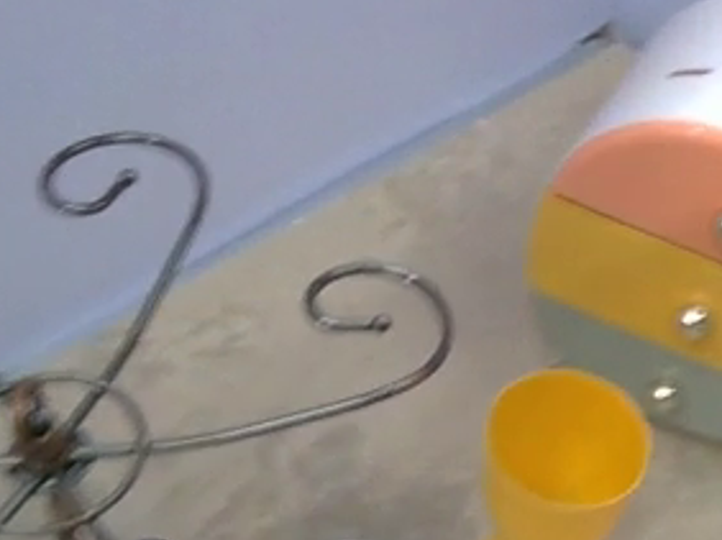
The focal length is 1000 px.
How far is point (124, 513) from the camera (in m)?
0.625
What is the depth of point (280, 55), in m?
0.720
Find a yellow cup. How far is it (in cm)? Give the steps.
Pixel: (567, 438)
Edges: (486, 494), (623, 511)
Apparent size = √((623 − 486)² + (511 − 494)²) = 138 px
Actual size ≈ 6.9 cm
Distance = focal length × actual size / apparent size = 1000 × 6.9 / 138 = 50.0 cm
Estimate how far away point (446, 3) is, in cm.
82.7
